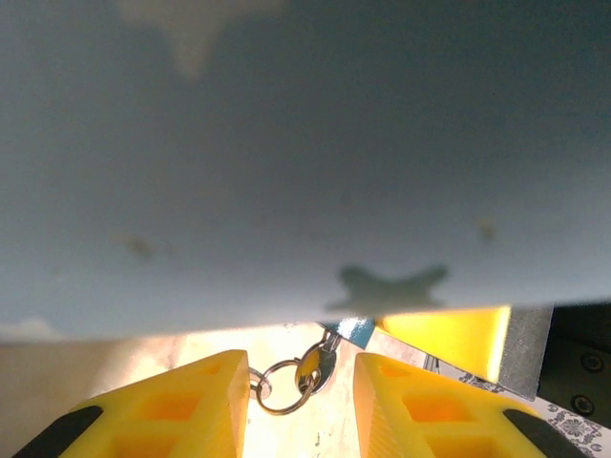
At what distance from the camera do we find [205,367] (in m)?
0.080

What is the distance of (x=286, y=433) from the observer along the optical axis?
0.553 ft

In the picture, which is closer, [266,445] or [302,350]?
[266,445]

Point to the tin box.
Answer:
[286, 161]

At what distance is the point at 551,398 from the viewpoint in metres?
0.134

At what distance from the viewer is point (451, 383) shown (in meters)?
0.072

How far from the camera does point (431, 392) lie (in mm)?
71

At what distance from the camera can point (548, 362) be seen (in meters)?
0.135

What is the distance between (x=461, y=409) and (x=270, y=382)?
105mm

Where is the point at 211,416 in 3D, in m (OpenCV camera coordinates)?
(-0.014, 0.030, 0.061)

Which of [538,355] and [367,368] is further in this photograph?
[538,355]

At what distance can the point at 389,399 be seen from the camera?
67mm

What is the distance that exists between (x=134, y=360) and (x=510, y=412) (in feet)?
0.288

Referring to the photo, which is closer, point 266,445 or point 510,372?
point 510,372

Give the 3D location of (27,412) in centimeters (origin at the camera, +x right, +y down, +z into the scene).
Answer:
(-5.5, 3.7, 7.5)

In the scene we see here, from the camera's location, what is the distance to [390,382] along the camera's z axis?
0.242 feet

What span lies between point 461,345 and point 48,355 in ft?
0.319

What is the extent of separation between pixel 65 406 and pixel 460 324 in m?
0.095
